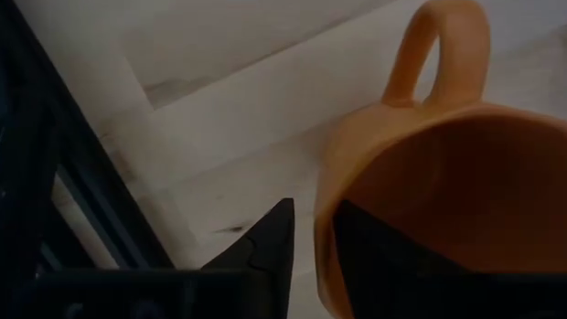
camera to the spot at (113,73) distance pls
Tell me briefly.
The camera is 17.2 cm from the spot at (113,73).
Is the orange mug at (432,178) less than 30 cm away from where the picture was taken? (Y/N)
Y
Does the spot at (310,54) sit beyond the 20 cm mark from the camera? (Y/N)
N
